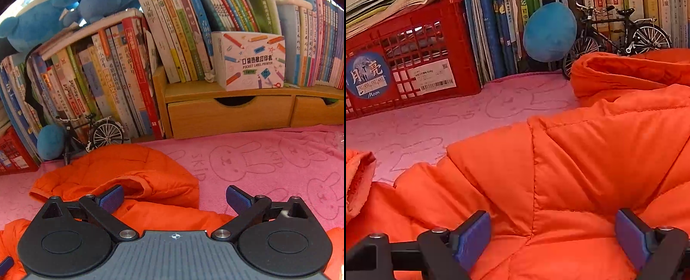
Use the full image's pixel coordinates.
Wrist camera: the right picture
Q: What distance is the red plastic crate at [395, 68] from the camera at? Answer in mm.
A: 393
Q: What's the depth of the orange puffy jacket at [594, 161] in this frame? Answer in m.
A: 0.163
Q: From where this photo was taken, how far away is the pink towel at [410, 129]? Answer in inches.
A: 13.3
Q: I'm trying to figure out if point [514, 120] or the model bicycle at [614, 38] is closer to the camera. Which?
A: point [514, 120]
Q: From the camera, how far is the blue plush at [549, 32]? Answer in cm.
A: 32.6
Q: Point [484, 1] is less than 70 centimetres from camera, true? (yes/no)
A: yes
